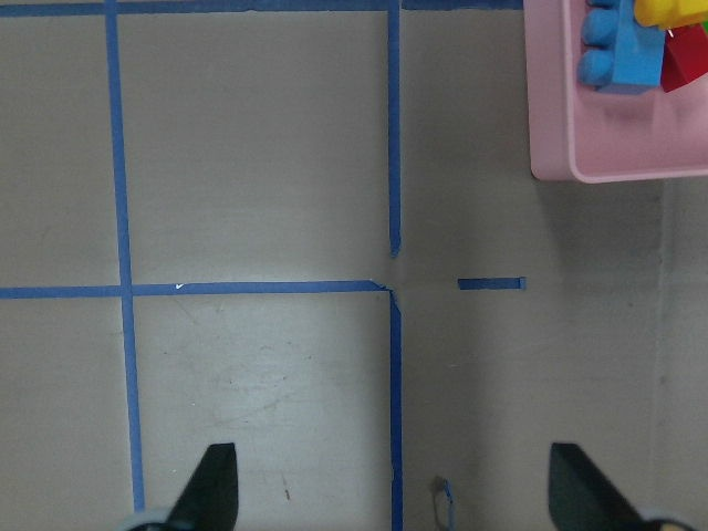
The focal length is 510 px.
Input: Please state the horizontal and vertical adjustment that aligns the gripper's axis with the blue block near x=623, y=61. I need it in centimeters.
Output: 19.8 to the right and 19.3 up
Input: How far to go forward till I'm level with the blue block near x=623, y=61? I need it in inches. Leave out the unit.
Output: 10.8
